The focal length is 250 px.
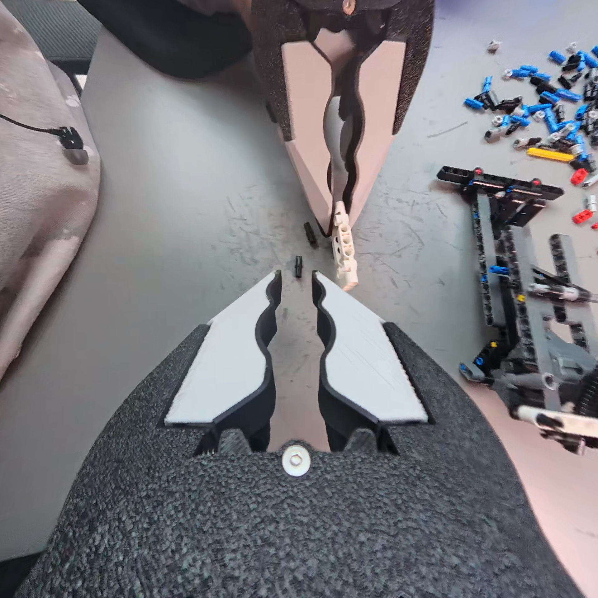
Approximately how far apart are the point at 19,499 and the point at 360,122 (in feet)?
0.971

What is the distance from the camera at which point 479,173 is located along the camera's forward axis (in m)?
0.199

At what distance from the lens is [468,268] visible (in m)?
0.198

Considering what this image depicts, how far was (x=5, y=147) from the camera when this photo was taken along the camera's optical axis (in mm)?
149

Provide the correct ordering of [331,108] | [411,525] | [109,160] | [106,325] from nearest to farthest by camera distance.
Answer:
[411,525]
[106,325]
[109,160]
[331,108]

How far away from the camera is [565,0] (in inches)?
10.79

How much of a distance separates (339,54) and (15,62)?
0.678 feet

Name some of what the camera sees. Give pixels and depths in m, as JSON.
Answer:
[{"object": "small black pin", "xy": [298, 267], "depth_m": 0.183}, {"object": "yellow beam", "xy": [550, 154], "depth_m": 0.223}]

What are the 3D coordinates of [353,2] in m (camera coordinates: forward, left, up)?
(0.117, -0.026, 0.138)

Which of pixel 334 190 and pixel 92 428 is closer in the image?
pixel 92 428

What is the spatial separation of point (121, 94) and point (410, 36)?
223 millimetres

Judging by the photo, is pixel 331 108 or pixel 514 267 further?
pixel 331 108

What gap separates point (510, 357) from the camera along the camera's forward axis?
0.521 feet

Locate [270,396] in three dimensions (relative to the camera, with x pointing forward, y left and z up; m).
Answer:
(0.073, 0.008, -0.028)

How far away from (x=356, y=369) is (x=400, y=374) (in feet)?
0.042

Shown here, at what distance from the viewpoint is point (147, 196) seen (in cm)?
19.2

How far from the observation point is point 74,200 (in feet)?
0.554

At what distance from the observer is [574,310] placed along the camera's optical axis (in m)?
0.146
